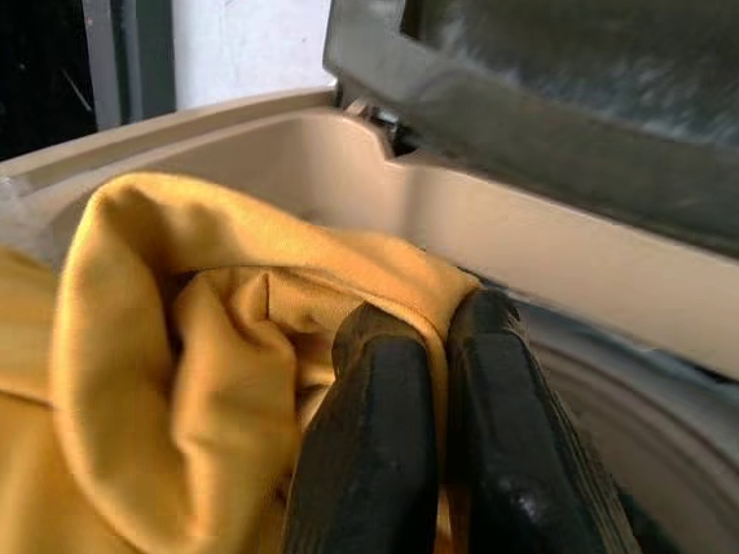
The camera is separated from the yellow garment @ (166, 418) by 8.8 cm.
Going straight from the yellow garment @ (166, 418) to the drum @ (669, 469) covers 34.5 cm.
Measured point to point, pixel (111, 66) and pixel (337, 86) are 41.8 cm apart.
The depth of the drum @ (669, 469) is 32.8 cm.
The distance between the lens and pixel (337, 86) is 35.9 cm.
